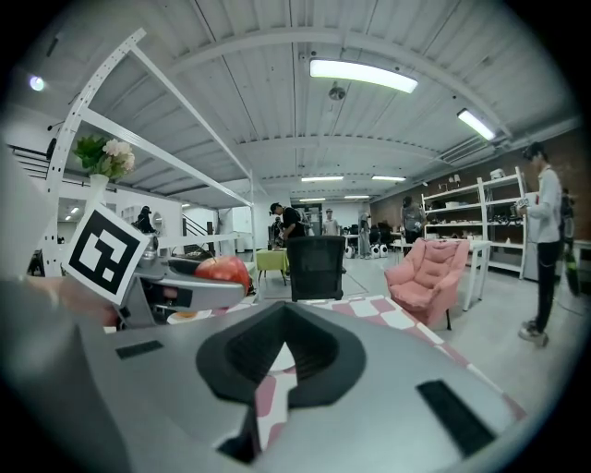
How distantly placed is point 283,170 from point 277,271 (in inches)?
111.81

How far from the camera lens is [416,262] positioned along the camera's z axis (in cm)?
118.9

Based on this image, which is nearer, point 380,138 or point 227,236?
point 227,236

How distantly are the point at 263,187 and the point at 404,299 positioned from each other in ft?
14.631

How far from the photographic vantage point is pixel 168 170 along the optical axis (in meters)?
0.646

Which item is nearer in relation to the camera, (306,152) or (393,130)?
(393,130)

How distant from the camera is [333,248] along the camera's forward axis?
110.5 cm

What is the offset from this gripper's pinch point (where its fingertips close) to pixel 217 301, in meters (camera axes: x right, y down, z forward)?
(-0.072, 0.019, 0.028)

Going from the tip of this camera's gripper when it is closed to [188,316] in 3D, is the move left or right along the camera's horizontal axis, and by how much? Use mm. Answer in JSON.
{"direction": "left", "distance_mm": 322}

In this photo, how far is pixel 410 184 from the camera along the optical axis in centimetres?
369.6

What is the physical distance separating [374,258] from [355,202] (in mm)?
2024

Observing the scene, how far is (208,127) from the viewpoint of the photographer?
83.2cm

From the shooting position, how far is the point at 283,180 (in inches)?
167.14

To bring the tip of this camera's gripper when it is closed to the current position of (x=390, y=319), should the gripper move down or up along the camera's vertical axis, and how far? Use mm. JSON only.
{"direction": "down", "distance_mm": 184}

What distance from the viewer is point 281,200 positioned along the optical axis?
15.366ft

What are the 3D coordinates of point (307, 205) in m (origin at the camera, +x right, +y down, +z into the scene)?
(0.642, -1.055, 4.752)

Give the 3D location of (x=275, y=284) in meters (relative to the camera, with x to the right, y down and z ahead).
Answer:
(-0.275, 0.962, 2.697)

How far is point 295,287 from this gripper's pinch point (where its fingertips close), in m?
1.213

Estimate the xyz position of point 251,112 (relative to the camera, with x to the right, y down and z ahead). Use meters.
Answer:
(-0.573, -1.882, 1.675)

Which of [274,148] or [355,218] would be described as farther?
[355,218]

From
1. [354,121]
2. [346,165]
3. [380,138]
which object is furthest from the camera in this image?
[346,165]

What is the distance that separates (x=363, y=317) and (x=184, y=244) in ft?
2.850

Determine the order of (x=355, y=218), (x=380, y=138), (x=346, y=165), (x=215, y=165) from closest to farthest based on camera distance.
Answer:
1. (x=215, y=165)
2. (x=380, y=138)
3. (x=346, y=165)
4. (x=355, y=218)

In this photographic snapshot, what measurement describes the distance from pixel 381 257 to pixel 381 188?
2411 mm

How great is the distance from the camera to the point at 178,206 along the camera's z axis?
3055mm

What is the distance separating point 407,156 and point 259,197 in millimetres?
4608

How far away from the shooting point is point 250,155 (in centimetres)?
290.7
